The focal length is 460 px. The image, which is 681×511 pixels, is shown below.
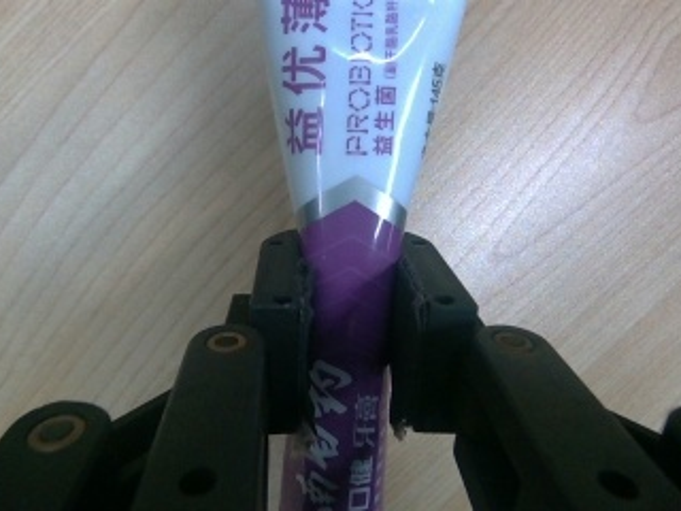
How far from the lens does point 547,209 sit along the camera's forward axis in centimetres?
14.6

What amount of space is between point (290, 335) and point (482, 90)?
0.332 ft

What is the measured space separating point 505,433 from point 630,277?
0.11m

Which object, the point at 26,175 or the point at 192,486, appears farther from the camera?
the point at 26,175

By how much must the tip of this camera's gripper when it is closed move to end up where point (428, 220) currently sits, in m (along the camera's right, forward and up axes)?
(0.027, 0.028, 0.018)

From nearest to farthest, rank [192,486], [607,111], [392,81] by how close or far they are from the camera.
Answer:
[192,486]
[392,81]
[607,111]

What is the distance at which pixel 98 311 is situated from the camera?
0.438 ft

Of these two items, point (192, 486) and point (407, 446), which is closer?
point (192, 486)

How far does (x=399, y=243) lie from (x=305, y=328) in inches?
1.02

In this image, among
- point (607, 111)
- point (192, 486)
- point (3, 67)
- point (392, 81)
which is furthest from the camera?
point (607, 111)

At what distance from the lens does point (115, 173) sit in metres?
0.13

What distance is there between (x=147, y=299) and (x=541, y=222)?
0.12m

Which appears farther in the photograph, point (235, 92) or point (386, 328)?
point (235, 92)

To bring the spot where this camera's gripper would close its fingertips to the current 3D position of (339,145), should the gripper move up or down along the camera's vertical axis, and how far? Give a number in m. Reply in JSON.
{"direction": "up", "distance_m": 0.027}

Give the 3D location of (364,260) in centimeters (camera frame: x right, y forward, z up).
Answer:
(0.4, 8.9, -0.1)

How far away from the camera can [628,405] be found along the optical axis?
154mm

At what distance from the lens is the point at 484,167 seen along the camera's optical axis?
142 mm

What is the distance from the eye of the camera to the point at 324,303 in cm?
9.1

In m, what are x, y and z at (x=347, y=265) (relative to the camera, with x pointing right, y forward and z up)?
(0.001, 0.089, -0.002)

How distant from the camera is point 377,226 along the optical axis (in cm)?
8.8

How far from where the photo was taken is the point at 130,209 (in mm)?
132

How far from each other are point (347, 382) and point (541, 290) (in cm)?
8.2

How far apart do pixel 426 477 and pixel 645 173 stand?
11.6 centimetres

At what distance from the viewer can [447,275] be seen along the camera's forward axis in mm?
88

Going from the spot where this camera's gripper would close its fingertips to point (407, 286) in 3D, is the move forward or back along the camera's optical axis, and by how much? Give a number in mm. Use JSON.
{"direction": "back", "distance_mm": 28}

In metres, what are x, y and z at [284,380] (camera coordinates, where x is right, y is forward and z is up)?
(-0.010, 0.080, -0.022)

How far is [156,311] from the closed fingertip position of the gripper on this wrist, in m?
0.06
